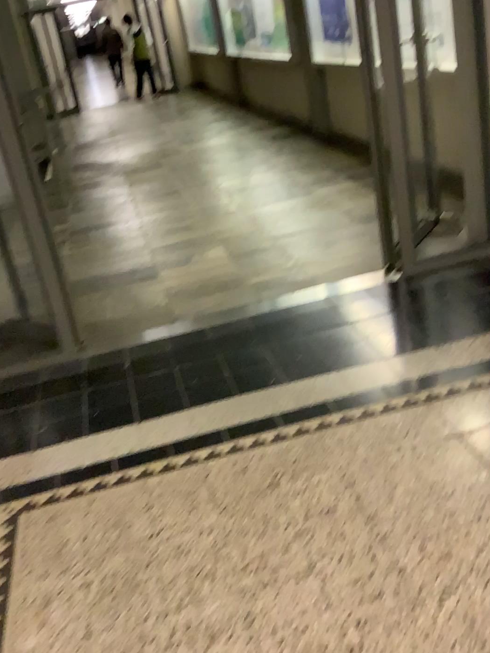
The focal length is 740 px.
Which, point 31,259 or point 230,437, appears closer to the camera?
point 230,437

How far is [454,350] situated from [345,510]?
3.05ft

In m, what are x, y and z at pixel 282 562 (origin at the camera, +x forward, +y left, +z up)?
(2.05, -0.10, -0.63)

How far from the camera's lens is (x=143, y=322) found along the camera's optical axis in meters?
3.91

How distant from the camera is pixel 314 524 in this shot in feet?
7.09

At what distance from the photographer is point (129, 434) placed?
2781 mm

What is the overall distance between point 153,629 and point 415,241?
2796mm

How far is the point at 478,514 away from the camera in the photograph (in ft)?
6.79

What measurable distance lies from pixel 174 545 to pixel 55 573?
35 centimetres

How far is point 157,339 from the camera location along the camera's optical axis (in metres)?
3.48

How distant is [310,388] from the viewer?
2839mm

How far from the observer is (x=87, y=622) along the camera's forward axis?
6.41 feet

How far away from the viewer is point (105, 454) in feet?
8.78

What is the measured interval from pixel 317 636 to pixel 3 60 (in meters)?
2.60

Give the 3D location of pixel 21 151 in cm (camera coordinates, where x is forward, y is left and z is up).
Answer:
(320, 99, 77)

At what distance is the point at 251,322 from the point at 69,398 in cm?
92

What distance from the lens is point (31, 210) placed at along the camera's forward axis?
131 inches

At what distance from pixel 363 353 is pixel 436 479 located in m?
0.94

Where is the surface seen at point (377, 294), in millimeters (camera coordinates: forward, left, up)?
(3634, -641, 159)
